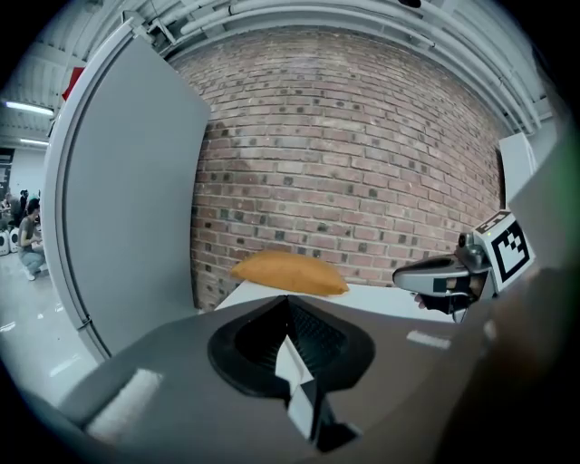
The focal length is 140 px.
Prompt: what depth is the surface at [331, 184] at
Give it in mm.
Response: 539mm.

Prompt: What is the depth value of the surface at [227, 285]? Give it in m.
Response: 0.656m.

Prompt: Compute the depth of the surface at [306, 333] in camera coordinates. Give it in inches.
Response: 2.9in.

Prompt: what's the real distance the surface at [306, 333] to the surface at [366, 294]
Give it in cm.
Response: 55.7cm.

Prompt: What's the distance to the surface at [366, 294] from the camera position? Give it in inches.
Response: 19.2in.

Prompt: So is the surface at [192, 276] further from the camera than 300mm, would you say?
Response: Yes.

